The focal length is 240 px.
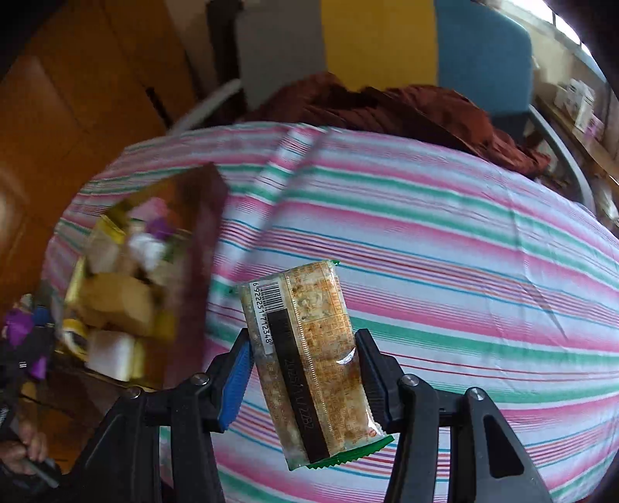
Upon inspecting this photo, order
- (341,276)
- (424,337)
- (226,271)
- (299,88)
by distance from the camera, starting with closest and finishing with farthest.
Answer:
1. (424,337)
2. (341,276)
3. (226,271)
4. (299,88)

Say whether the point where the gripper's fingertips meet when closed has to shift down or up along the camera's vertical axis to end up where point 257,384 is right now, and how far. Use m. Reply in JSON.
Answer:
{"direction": "down", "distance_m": 0.063}

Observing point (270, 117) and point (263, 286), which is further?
point (270, 117)

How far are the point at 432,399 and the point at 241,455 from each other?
180 mm

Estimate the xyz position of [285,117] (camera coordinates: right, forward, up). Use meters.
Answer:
(-0.041, 0.447, 0.337)

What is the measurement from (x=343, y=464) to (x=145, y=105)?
143.1 centimetres

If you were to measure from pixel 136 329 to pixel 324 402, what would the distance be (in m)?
0.228

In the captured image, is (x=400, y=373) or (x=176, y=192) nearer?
(x=400, y=373)

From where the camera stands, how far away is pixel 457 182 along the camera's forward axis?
25.8 cm

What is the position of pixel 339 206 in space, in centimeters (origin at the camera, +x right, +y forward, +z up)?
(4.2, 26.6, 7.4)

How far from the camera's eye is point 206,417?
6.1 cm

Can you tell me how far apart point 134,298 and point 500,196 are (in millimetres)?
468

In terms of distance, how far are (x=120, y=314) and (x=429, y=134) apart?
1.711ft

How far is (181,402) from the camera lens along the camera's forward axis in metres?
0.062

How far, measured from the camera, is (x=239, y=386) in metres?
0.087

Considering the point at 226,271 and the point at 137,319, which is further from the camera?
the point at 226,271

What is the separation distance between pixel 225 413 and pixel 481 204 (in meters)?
0.336

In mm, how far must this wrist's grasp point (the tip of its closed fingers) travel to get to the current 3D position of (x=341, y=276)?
107

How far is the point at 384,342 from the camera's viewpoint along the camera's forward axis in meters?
0.191

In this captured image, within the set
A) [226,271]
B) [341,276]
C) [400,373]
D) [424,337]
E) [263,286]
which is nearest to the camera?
[400,373]

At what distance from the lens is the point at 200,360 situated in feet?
0.652

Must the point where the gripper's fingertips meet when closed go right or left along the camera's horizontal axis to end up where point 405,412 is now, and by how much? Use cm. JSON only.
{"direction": "right", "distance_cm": 3.3}

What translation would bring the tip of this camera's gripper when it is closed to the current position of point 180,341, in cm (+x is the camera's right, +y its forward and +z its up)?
(-10.2, 4.1, -2.2)

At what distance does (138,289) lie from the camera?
202 millimetres

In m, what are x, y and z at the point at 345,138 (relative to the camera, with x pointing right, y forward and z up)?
(0.066, 0.332, 0.210)

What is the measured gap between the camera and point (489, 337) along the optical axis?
0.170 metres

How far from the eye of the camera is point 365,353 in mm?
97
